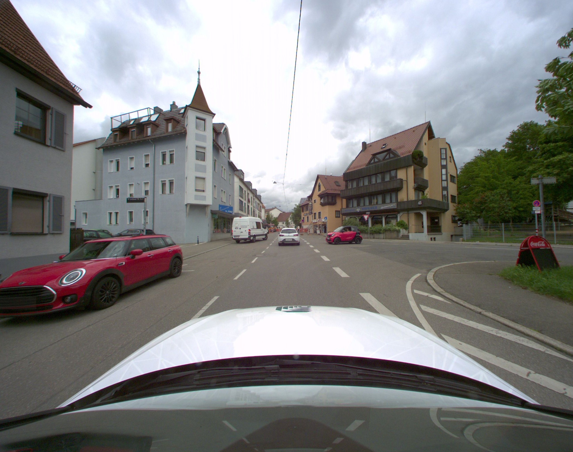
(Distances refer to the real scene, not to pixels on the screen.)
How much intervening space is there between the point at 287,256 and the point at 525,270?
27.4 ft

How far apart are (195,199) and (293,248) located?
11.8 m

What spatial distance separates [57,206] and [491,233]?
30.6 meters

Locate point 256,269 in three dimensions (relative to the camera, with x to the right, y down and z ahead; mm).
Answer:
(-1243, 1603, 7774)

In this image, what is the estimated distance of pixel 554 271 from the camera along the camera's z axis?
16.5ft

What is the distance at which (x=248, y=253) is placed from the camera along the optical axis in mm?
12470

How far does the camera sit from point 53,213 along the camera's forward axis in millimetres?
7752

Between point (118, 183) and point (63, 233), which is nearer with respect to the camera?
point (63, 233)

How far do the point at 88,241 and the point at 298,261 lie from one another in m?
6.83

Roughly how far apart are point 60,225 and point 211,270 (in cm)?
587

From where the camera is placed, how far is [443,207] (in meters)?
26.0

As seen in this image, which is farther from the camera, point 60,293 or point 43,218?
point 43,218

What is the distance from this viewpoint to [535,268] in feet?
17.9

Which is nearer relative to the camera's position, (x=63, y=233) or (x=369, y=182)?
(x=63, y=233)

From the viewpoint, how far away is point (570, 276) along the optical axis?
4848mm

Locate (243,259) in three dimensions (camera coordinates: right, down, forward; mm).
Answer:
(-2324, 1689, 10612)

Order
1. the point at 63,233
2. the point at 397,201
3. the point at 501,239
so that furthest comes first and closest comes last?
1. the point at 397,201
2. the point at 501,239
3. the point at 63,233

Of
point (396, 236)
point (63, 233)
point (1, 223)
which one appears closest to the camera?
point (1, 223)

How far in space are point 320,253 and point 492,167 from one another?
99.1 feet

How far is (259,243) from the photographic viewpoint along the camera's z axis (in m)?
20.2

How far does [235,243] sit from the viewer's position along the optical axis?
70.0ft

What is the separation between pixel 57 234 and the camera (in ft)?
26.0

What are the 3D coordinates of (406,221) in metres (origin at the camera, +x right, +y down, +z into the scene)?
(14.18, -0.33, 26.13)
